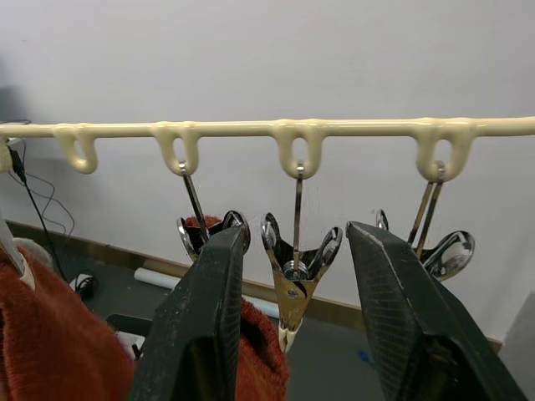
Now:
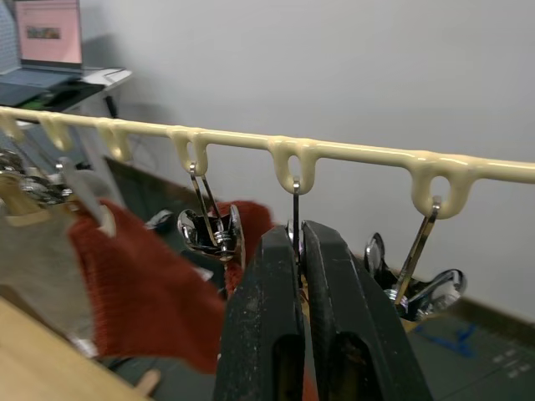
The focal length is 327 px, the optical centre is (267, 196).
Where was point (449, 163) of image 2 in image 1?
moved
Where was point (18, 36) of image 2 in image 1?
out of view
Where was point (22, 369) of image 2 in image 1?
out of view
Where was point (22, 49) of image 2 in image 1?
out of view
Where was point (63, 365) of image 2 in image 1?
out of view
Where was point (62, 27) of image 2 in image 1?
out of view
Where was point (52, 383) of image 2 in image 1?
out of view
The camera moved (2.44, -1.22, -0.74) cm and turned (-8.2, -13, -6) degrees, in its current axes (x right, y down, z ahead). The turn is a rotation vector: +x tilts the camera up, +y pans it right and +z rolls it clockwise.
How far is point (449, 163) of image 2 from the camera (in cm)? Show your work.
Same point in image 1: it moved, so can't triangulate
Depth ≈ 9.8 cm
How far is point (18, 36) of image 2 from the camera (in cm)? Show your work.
Same point in image 1: out of view, so can't triangulate
Depth ≈ 108.6 cm
